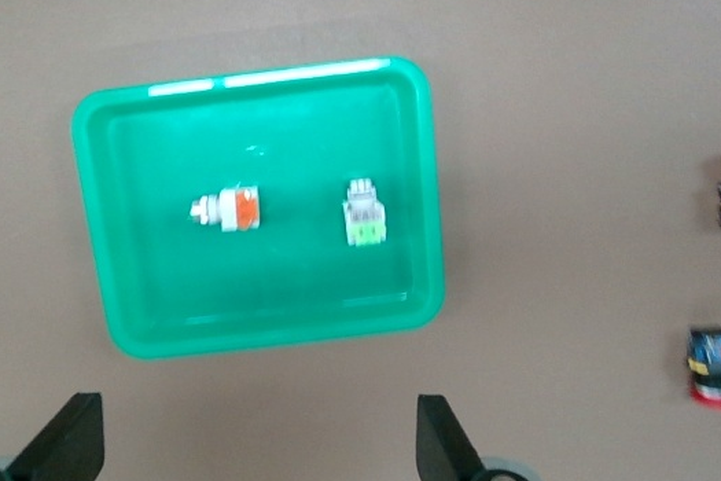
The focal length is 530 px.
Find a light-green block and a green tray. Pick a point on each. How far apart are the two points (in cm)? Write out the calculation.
Light-green block: pixel (363, 215), depth ≈ 50.5 cm
Green tray: pixel (265, 325), depth ≈ 53.8 cm
Offset in the image plane ≈ 14.6 cm
Depth offset = 53.8 - 50.5 = 3.3 cm
Total distance = sqrt(offset in the image plane^2 + depth offset^2) = sqrt(14.6^2 + 3.3^2) = 15.0 cm
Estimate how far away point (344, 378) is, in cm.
56.4
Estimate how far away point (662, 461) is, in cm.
58.7
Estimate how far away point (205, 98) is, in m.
0.502
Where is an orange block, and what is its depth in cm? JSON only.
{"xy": [230, 209], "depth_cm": 50.8}
